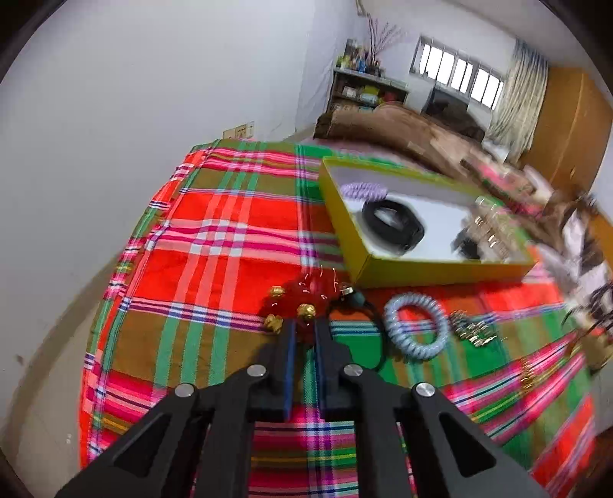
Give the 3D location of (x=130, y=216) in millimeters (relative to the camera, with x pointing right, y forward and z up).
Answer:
(-601, 654, 167)

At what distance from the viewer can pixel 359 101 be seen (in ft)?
5.995

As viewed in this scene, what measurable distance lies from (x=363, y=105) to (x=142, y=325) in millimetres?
2451

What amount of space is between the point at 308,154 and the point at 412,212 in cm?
17.7

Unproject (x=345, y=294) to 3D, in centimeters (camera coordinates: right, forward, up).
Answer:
(2.8, 15.2, -2.0)

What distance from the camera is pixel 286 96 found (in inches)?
48.49

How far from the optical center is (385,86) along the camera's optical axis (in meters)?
1.701

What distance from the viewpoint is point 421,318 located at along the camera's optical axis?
15.6 cm

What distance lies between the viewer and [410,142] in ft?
1.447

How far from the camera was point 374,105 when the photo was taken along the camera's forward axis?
1785 millimetres

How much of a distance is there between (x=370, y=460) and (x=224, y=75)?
1129 millimetres

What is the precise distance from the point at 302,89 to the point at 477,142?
176.2 cm

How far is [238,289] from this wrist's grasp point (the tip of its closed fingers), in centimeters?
4.8

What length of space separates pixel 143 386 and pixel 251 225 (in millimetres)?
146

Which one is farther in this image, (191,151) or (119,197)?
(119,197)

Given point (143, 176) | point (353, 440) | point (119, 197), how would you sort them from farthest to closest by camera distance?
point (143, 176), point (119, 197), point (353, 440)

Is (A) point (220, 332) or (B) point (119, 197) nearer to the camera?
(A) point (220, 332)

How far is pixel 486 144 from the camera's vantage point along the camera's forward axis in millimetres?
1642

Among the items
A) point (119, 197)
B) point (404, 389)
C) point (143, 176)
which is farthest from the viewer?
point (143, 176)

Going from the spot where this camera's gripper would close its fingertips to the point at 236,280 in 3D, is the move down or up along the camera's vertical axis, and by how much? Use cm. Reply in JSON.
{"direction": "up", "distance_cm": 2.3}

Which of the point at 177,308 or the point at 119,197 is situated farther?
the point at 119,197

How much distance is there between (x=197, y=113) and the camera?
71.9cm

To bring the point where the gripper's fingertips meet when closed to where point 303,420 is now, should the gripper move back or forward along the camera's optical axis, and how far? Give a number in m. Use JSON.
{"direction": "back", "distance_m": 0.028}

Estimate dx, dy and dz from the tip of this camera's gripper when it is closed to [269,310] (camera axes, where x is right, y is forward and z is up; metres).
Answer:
(-0.020, 0.012, 0.006)

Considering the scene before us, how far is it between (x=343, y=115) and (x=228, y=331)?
1.687 ft

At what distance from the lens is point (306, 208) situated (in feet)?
0.726

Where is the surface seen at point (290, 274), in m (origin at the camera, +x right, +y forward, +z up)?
(-0.008, 0.164, -0.007)
